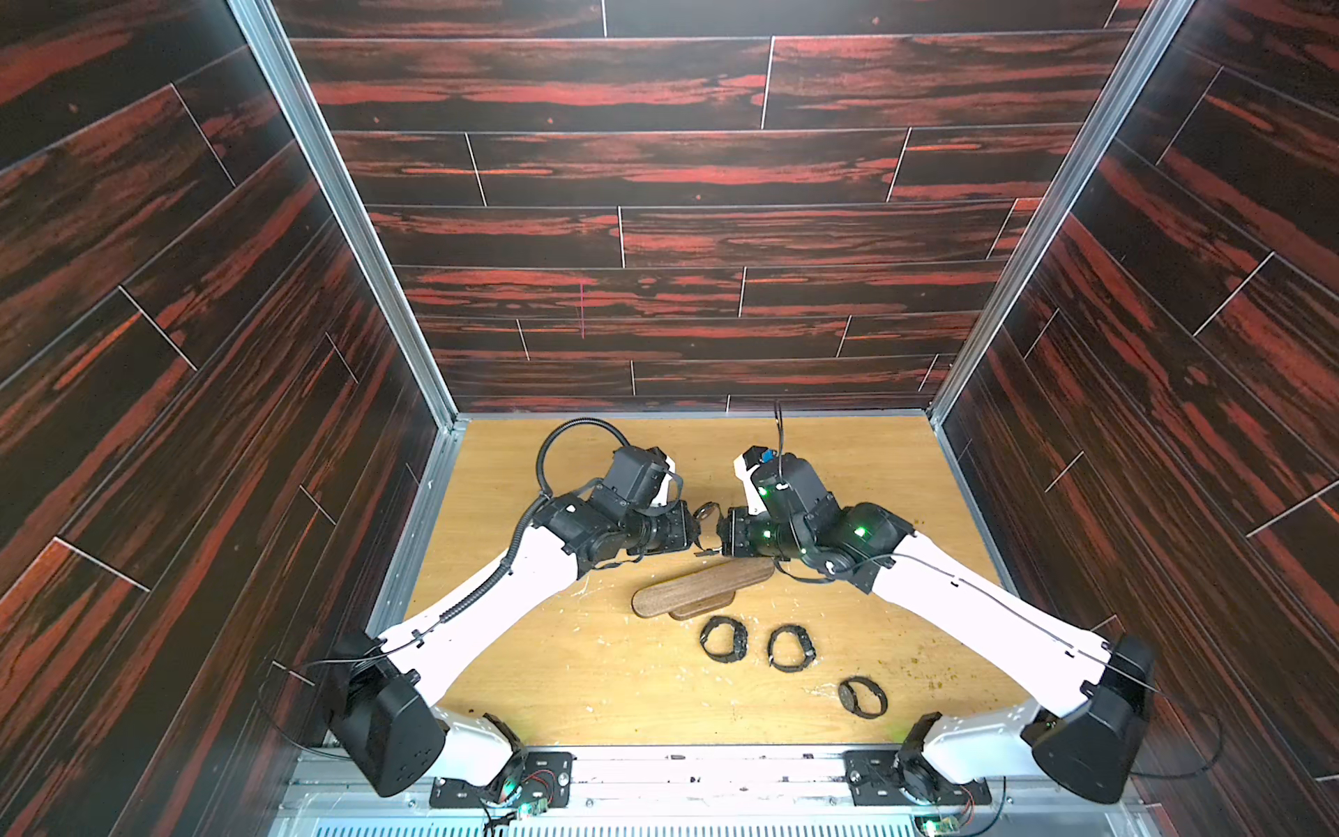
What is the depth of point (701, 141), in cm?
78.2
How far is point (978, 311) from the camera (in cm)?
103.3
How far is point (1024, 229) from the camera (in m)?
0.905
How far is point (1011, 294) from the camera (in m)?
0.979
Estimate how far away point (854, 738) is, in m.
0.797
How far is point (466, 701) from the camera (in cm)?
83.3
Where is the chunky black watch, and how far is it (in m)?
(740, 646), 0.840 m
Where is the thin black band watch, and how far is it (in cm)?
(848, 697), 80.8 cm
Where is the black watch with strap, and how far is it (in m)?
(810, 653), 0.838 m
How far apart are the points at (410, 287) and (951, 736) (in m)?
1.135
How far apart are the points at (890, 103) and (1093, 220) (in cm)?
39.5
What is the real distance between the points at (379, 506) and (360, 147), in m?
0.606
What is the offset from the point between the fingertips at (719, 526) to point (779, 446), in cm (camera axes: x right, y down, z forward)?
6.9, -11.6, -9.2
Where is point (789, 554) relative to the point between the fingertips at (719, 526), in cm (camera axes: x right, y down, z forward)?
6.5, 1.2, -16.2
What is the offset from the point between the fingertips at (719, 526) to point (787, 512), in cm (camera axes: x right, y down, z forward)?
5.6, -4.0, -19.5
